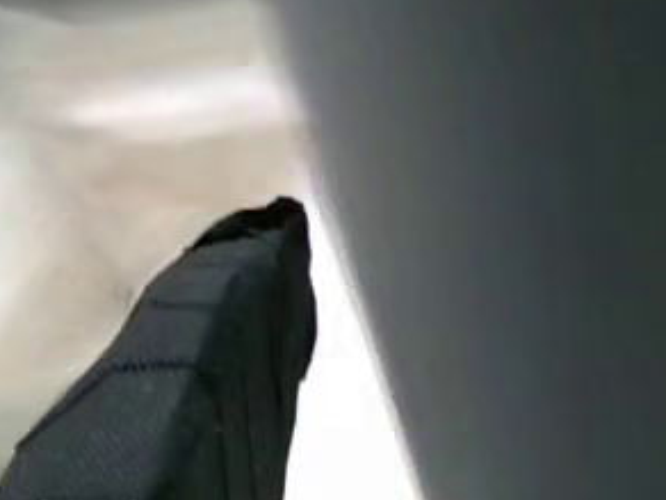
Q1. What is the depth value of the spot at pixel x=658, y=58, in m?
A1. Around 0.04 m.

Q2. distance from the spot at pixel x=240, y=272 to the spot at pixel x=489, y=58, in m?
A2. Around 0.04 m.

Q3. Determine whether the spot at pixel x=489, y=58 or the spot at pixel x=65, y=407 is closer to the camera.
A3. The spot at pixel x=489, y=58, by the look of it.

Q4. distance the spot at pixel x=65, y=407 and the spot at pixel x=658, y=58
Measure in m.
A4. They're about 0.05 m apart.

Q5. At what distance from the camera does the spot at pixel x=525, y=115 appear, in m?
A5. Roughly 0.05 m.

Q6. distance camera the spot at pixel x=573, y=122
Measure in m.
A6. Its depth is about 0.04 m.

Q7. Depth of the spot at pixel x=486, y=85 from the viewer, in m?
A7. I'd estimate 0.05 m.

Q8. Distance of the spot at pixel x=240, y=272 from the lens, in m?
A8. Approximately 0.08 m.

